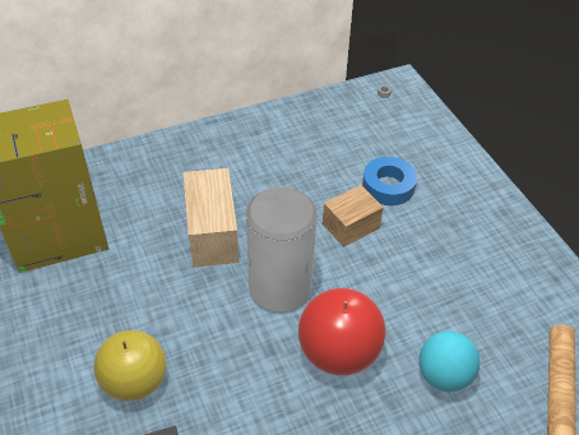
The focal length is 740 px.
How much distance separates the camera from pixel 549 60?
2607 mm

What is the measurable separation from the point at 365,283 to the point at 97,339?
27.9 cm

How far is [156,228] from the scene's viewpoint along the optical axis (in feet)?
2.732

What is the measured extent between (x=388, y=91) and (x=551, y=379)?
1.486 feet

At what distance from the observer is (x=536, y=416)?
0.686 metres

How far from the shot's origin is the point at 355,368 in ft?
2.211

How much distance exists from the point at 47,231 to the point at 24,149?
0.103m

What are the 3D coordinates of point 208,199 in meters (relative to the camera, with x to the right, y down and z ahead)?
(-0.086, -0.019, 0.791)

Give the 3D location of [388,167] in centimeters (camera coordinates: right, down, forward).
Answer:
(11.7, -5.9, 88.3)

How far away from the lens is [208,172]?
32.19 inches

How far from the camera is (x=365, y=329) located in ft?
2.183

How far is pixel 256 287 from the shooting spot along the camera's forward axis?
29.15 inches

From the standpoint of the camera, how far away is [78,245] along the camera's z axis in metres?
0.790

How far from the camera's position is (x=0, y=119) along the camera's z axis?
717mm

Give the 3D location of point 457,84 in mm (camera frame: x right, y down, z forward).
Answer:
(563, -445, 2505)
